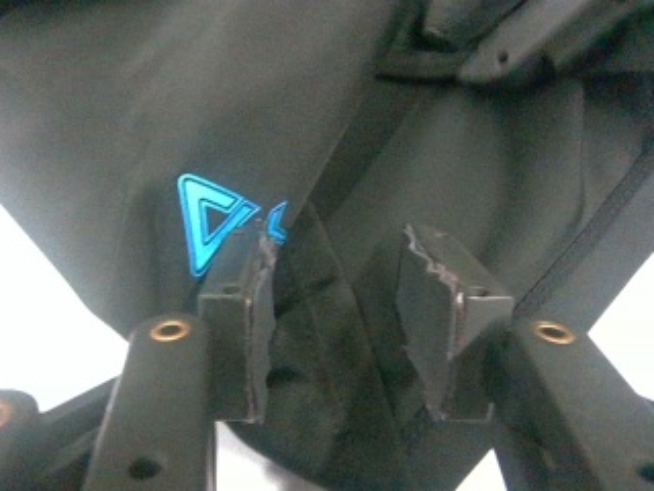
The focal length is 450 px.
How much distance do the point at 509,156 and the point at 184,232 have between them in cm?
8.3

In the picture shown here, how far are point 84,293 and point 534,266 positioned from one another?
0.100 metres

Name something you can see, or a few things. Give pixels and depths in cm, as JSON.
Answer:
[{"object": "blue triangle logo", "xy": [209, 219], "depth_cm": 9.7}]

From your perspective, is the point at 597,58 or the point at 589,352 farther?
the point at 597,58

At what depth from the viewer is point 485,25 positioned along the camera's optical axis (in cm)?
13.0

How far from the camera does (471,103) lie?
12.7 centimetres

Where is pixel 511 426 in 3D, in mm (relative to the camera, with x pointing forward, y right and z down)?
(64, 26, 26)

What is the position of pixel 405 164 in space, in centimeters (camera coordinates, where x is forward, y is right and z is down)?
(11.1, 1.9, -2.0)

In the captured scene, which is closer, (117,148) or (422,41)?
(117,148)

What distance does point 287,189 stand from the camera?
103mm

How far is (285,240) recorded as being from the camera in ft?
0.334

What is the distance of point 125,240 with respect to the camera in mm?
96

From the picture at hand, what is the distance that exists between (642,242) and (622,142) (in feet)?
0.100

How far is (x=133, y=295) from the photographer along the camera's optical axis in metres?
0.094

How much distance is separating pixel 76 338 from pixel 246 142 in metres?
0.061

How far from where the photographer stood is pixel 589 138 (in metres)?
0.129

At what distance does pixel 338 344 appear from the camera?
0.094m

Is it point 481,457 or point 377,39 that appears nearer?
point 481,457
